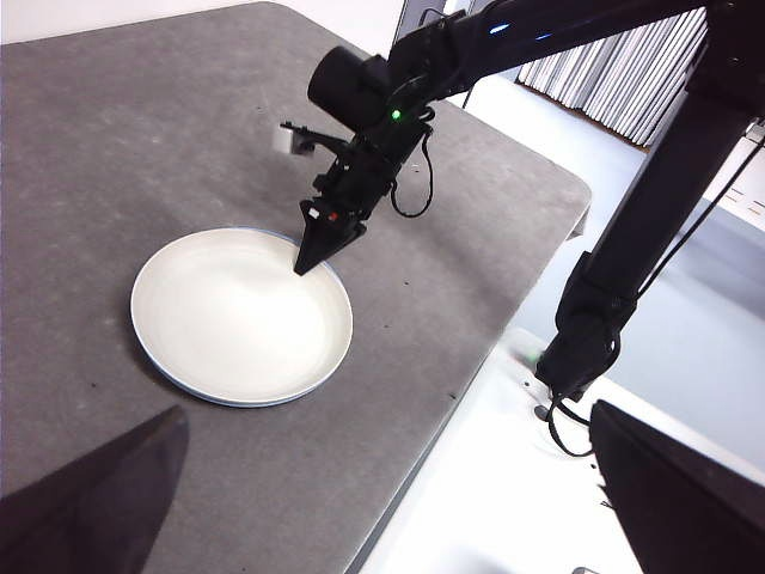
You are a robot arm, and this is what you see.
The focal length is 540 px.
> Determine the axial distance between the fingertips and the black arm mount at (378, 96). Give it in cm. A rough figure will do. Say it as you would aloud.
Forty-three centimetres.
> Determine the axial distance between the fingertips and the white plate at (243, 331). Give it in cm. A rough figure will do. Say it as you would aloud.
Thirty-eight centimetres.
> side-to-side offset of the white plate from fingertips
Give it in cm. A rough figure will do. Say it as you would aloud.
Left fifteen centimetres.
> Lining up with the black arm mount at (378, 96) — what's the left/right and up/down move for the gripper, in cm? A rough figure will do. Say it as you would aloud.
Left one centimetre, up six centimetres.
